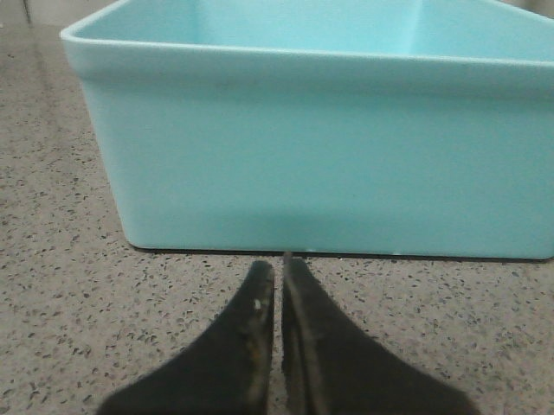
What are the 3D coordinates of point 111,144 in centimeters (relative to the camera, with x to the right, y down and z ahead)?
(-6.7, -1.8, 17.2)

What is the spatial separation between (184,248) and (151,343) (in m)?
0.052

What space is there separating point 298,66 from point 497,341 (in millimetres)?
137

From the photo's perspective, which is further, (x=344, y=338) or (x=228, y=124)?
(x=228, y=124)

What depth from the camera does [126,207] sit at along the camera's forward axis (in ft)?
0.626

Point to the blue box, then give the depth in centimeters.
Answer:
(329,147), 17.3 centimeters

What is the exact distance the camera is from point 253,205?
19.0 cm

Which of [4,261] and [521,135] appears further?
[4,261]

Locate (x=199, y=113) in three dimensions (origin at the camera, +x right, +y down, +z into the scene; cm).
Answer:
(-3.0, -2.9, 16.3)

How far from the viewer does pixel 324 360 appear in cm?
6.5

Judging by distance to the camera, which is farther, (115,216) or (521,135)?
(115,216)

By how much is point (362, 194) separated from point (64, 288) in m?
0.135

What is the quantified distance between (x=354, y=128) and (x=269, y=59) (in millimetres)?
43

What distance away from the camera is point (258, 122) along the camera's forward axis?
0.166 m

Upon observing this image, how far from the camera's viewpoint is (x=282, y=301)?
0.105m

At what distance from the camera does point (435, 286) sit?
20.1 cm

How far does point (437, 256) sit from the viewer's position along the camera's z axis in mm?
219

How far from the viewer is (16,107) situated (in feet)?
1.139
